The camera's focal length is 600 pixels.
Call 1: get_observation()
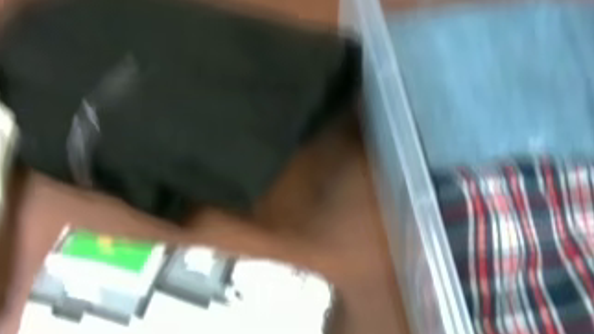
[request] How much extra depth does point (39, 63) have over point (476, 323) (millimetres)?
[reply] Looks like 119 mm.
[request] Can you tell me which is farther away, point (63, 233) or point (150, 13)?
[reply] The more distant is point (150, 13).
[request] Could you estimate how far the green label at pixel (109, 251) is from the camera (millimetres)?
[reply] About 426 mm from the camera.
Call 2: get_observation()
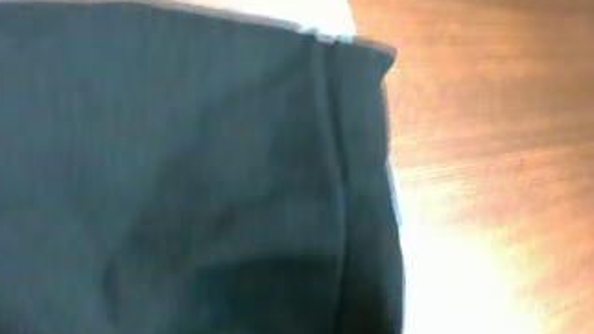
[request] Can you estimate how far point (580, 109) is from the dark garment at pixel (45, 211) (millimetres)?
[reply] It's about 412 mm.
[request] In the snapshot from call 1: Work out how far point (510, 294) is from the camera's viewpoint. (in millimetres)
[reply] I'd say 360 mm.
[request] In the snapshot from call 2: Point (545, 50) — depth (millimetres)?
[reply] 477 mm, roughly.
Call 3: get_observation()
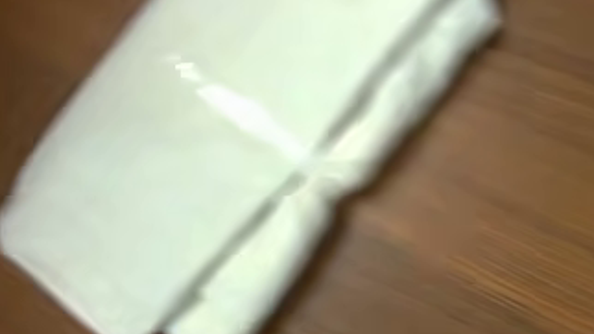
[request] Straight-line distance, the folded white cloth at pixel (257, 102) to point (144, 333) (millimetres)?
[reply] They're about 150 mm apart.
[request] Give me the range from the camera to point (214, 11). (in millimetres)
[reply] Close to 368 mm.
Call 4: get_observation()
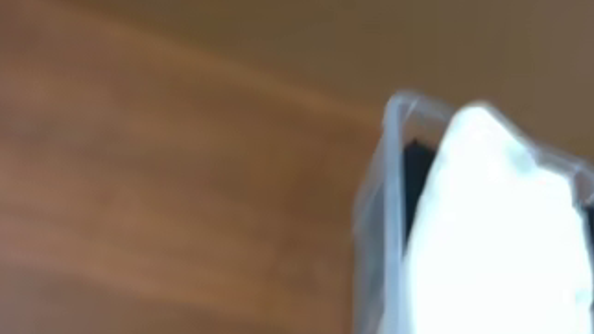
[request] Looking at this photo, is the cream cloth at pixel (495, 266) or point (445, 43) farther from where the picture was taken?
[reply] Point (445, 43) is further.
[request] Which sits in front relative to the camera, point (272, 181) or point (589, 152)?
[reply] point (272, 181)
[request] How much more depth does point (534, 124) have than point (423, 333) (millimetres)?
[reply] By about 394 mm.
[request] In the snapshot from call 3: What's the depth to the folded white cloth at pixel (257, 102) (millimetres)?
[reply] 352 mm, roughly.
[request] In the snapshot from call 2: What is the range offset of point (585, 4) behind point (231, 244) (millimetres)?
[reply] My estimate is 259 mm.
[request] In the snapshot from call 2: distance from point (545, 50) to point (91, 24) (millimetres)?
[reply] Close to 360 mm.
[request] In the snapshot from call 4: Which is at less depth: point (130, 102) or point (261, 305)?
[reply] point (261, 305)
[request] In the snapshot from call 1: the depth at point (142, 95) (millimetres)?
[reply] Depth: 446 mm.
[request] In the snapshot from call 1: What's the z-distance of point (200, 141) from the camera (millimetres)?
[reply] About 412 mm from the camera.
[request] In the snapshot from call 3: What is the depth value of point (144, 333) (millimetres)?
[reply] Depth: 359 mm.
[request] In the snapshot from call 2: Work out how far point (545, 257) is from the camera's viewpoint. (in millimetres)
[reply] That's 402 mm.
